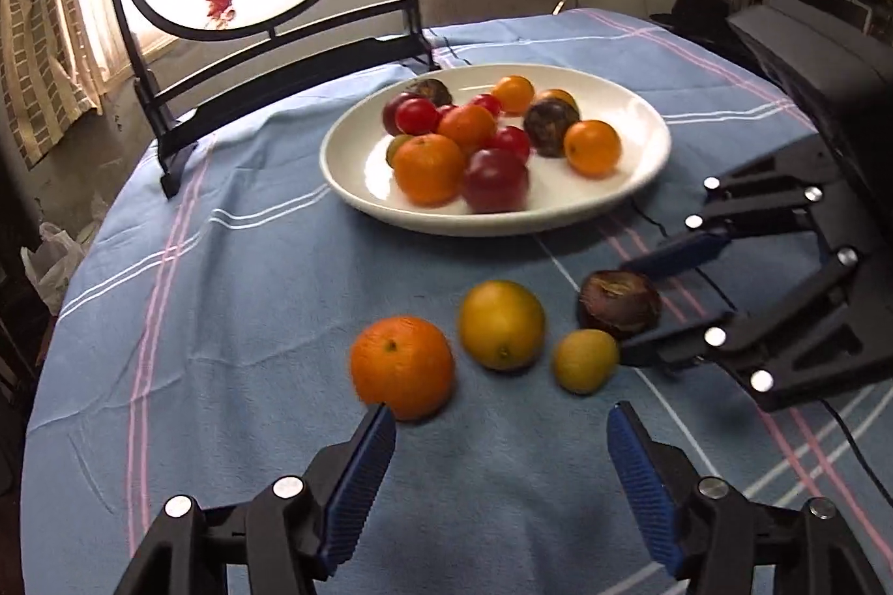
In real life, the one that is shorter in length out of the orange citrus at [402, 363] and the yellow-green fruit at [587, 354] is the yellow-green fruit.
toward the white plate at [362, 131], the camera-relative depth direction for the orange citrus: farther
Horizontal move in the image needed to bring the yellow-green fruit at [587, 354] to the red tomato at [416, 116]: left.
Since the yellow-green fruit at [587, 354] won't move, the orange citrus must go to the right in the image to meet it.
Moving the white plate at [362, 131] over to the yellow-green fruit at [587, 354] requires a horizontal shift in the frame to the right.
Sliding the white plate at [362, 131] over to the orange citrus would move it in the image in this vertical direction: down.
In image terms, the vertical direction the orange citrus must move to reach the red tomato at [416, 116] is up.
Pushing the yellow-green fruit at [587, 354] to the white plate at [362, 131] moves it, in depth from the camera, farther
